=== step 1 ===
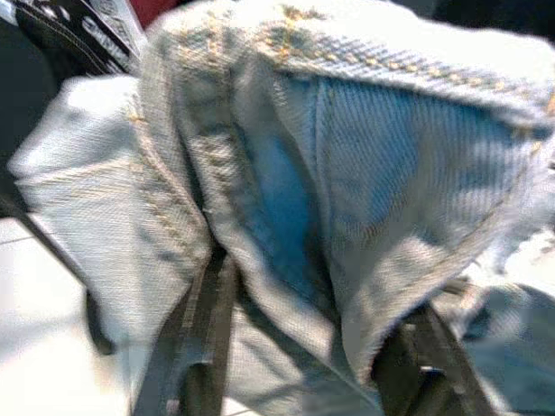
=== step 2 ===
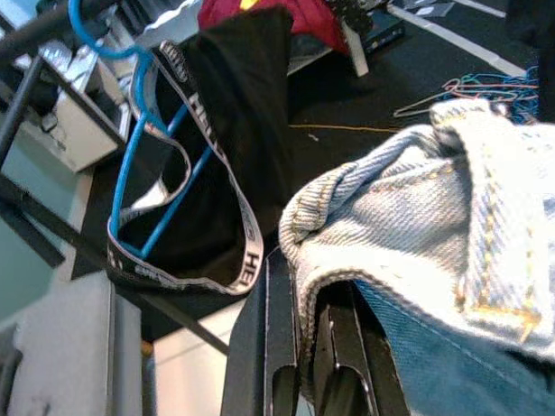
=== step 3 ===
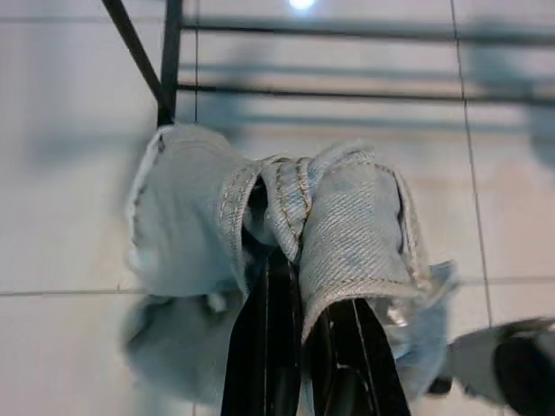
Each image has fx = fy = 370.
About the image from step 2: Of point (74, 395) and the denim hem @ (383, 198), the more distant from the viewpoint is point (74, 395).
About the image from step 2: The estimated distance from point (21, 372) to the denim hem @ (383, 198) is 43.1 in.
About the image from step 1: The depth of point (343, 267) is 3.9 in.
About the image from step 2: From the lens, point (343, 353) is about 2.7 in away.
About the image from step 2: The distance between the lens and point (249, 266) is 19.2 in.
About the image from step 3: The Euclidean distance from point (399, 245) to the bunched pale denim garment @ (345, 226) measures 0.6 in.
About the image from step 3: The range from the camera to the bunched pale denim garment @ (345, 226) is 3.4 in.
